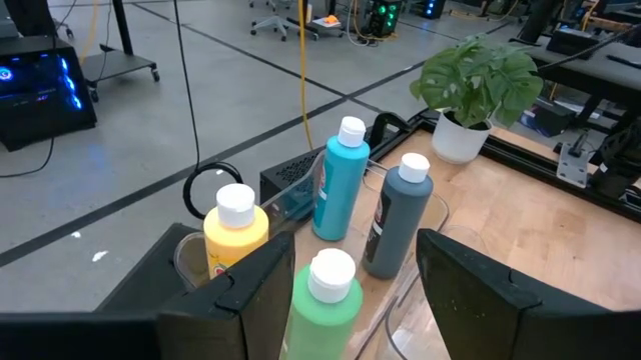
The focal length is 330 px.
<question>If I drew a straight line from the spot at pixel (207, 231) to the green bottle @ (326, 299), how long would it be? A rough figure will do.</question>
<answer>10 centimeters</answer>
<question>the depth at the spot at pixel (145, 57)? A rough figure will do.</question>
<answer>304 centimeters</answer>
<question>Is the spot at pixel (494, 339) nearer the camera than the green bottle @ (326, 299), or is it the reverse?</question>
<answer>the spot at pixel (494, 339)</answer>
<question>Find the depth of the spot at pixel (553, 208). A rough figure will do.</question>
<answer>56 centimeters</answer>
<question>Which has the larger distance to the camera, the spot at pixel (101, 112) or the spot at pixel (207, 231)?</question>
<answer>the spot at pixel (101, 112)</answer>
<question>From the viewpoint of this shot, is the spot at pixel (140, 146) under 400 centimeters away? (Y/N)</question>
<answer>Y</answer>
